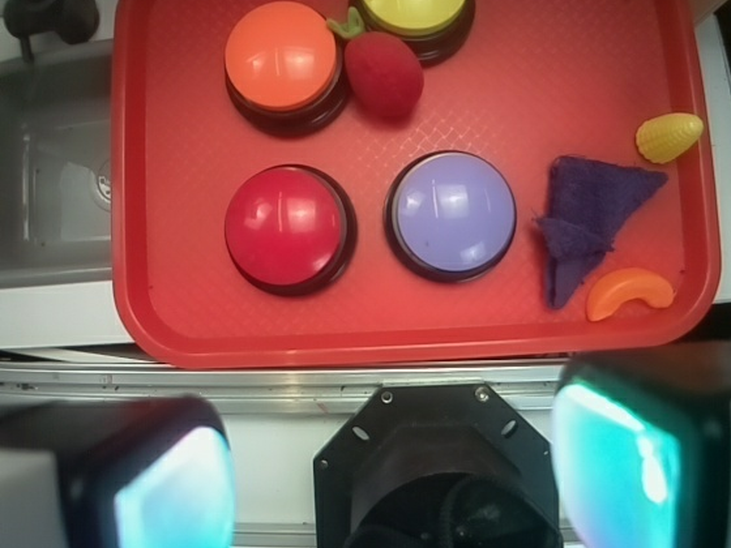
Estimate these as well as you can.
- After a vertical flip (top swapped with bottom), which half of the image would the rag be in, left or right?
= right
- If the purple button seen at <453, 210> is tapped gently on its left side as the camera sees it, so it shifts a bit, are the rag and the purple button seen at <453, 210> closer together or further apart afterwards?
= closer together
